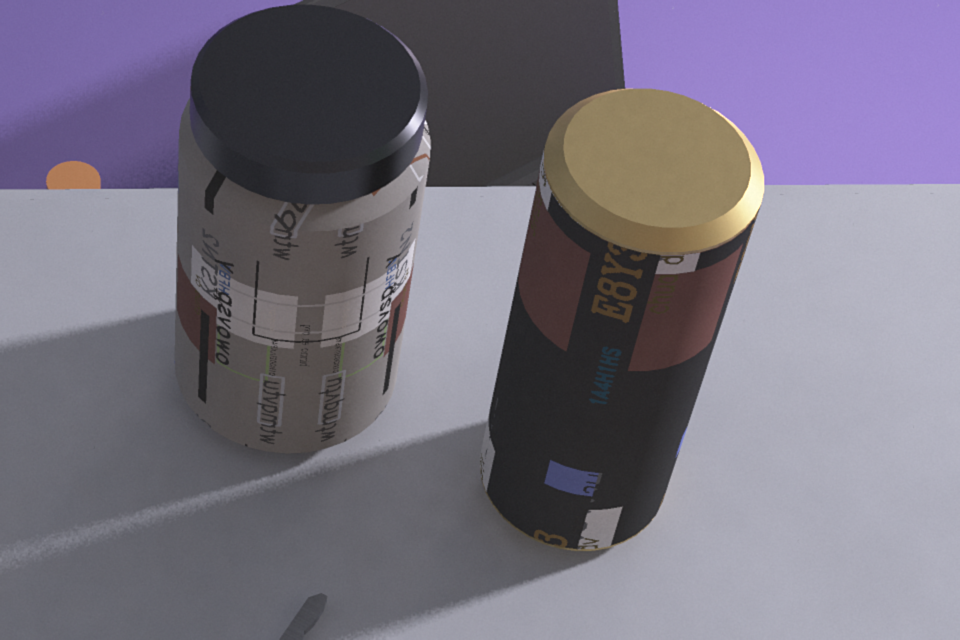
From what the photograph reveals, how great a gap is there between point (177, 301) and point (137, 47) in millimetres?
969

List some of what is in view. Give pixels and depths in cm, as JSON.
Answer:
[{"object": "jar", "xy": [297, 225], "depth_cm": 52.7}]

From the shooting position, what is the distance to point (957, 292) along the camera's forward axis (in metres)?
0.68

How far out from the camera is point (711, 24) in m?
1.61

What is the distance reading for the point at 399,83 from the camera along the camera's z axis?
0.54 metres

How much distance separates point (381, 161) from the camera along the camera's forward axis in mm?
521

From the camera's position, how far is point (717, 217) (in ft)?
1.64

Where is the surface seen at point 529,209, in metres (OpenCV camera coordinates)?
(0.015, -0.035, 0.676)

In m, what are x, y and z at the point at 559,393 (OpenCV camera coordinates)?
(0.020, 0.019, 0.544)

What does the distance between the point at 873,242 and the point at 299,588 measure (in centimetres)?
22.5

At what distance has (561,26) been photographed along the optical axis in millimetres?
1440

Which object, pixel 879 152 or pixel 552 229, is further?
pixel 879 152

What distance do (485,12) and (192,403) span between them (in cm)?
82.5

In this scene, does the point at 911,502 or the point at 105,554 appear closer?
the point at 105,554

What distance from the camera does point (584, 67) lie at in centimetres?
146.8

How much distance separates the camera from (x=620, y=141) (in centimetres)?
51.1

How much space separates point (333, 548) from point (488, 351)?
0.08 meters

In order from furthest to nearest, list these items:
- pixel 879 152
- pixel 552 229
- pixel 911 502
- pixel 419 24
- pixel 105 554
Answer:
pixel 879 152 → pixel 419 24 → pixel 911 502 → pixel 105 554 → pixel 552 229
